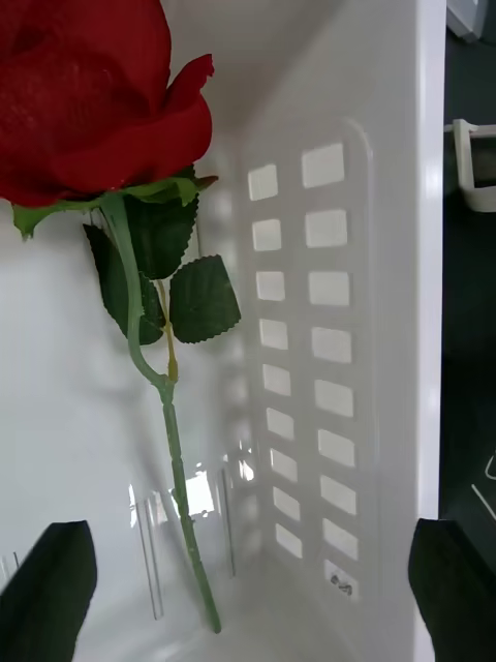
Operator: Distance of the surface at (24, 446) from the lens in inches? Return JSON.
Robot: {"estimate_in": 6.8}
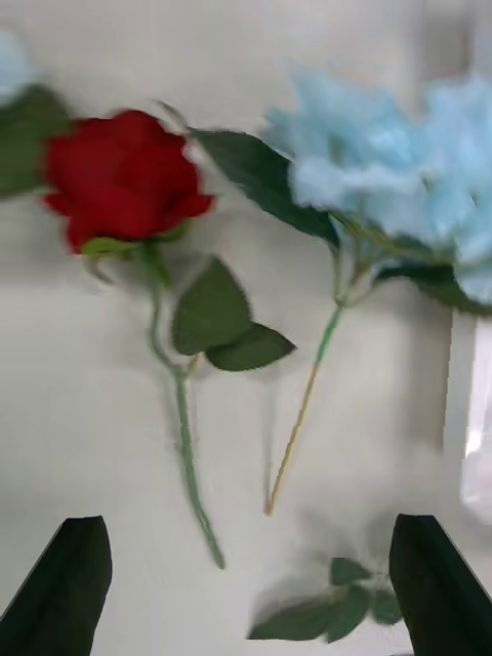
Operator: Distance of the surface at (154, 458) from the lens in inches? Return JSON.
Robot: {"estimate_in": 11.3}
